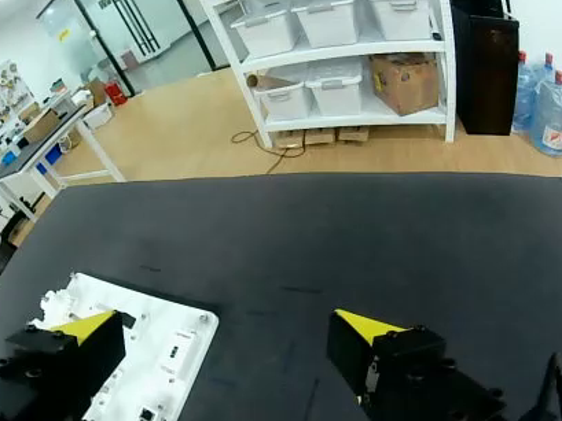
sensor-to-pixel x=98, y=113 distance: 2.9 m
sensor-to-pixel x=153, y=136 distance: 2.3 m
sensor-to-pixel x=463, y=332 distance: 0.2 m
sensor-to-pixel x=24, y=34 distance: 2.1 m
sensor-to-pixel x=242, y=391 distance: 0.2 m
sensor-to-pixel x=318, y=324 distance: 0.3 m
